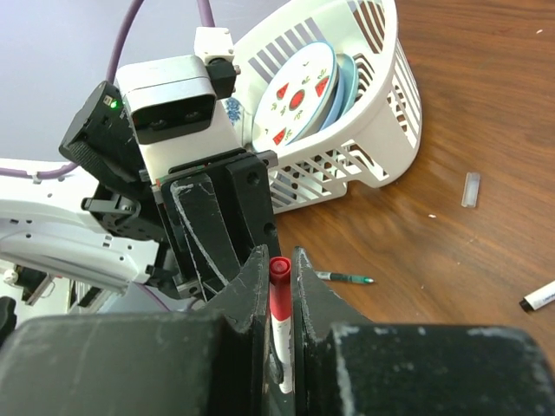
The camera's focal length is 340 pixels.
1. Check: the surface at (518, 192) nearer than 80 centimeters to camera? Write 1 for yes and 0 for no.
1
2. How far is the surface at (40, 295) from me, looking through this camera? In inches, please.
It's 53.7 inches away.
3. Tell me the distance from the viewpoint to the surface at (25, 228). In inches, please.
16.1 inches, roughly.
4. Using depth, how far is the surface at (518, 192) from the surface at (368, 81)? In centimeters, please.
About 28.9 centimeters apart.
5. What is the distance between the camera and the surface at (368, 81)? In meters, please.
Approximately 0.546 meters.
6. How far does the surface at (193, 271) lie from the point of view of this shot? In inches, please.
Estimated at 9.0 inches.
